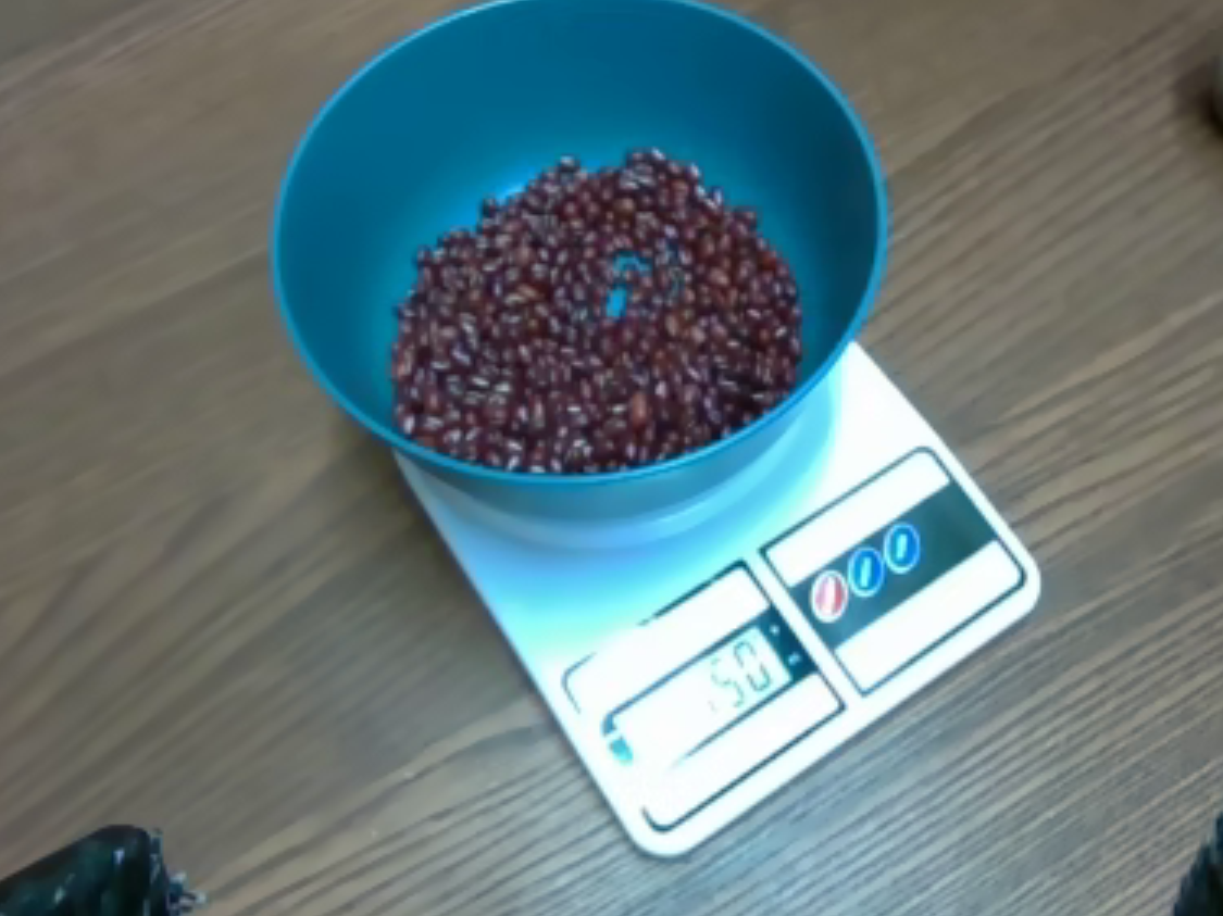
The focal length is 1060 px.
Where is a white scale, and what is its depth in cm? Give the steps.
Pixel: (898, 562)
Edge pixels: (528, 665), (922, 421)
Apparent size = √((922 - 528)² + (665 - 421)²) = 463 px
Actual size ≈ 15.0 cm
Depth = focal length · actual size / apparent size = 1060 · 15.0 / 463 = 34.3 cm
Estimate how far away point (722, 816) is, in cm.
30.8
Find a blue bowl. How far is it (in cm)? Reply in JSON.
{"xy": [582, 252], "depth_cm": 35.3}
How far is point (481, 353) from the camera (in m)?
0.330
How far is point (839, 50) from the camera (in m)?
0.455
